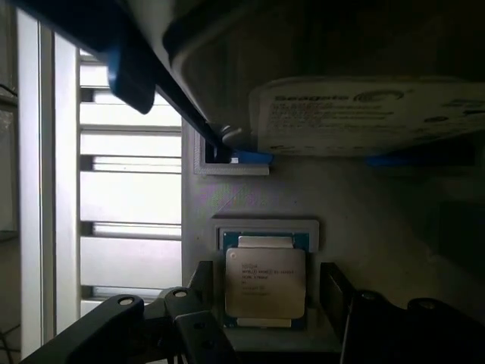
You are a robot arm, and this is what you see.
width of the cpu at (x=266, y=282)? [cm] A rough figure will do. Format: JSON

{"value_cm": 4}

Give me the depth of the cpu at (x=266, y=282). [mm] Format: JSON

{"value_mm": 155}

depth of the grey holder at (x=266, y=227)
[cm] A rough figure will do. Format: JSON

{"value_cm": 16}

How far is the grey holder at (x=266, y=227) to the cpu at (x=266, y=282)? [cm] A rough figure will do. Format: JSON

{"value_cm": 3}

